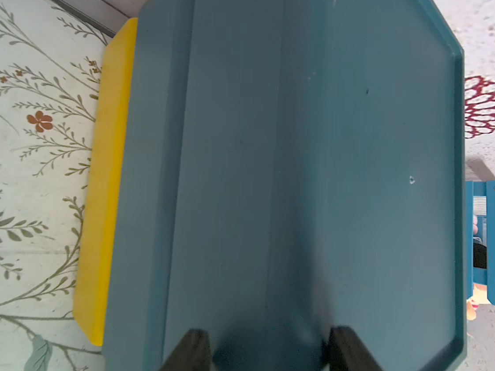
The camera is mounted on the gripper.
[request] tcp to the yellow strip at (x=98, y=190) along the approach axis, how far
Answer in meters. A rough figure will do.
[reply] approx. 0.11m
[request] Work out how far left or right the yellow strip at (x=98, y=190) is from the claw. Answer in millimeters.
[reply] 120mm left
